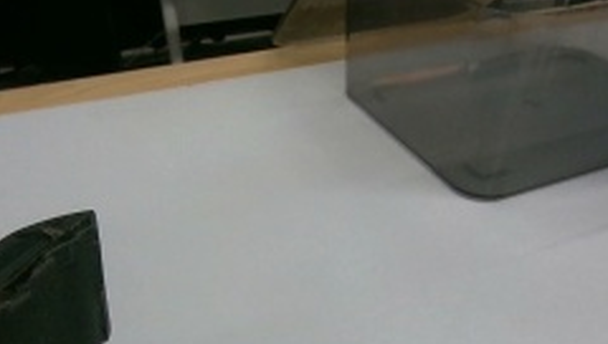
Input: Compare the spot at pixel column 216, row 13 with the spot at pixel column 249, row 322: which one is closer to the camera?
Output: Between the spot at pixel column 216, row 13 and the spot at pixel column 249, row 322, the lens is nearest to the spot at pixel column 249, row 322.
Input: Work out how far the spot at pixel column 46, row 18 is from the camera's viewpoint. Round it.
Output: From the lens, the spot at pixel column 46, row 18 is about 1.63 meters away.
Input: How far does the spot at pixel column 231, row 74 lie from the point of view of this shot? Round it.
Output: The scene depth at the spot at pixel column 231, row 74 is 0.49 meters.
Input: At what distance from the camera does the spot at pixel column 158, row 342 appear? Round it.
Output: Measured from the camera, the spot at pixel column 158, row 342 is 0.21 meters away.
Input: Report the depth value at the spot at pixel column 277, row 223. Round it.
Output: The depth of the spot at pixel column 277, row 223 is 0.28 meters.
